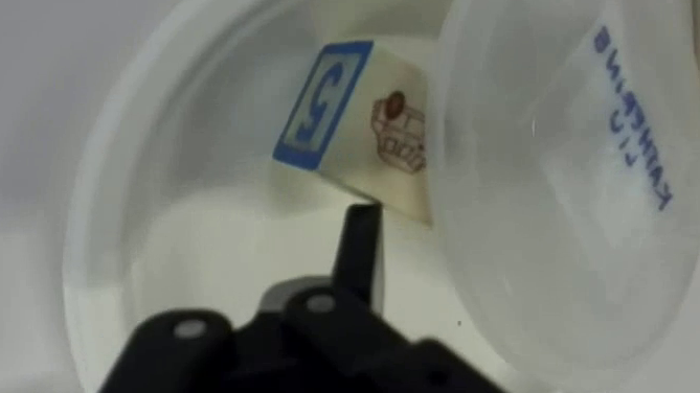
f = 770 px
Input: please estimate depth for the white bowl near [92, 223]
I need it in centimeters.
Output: 15.8 cm
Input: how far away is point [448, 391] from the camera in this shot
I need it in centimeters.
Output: 9.2 cm
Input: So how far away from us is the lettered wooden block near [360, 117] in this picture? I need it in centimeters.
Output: 15.7 cm
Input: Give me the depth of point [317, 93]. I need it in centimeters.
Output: 16.8 cm
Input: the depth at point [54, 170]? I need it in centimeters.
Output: 16.1 cm
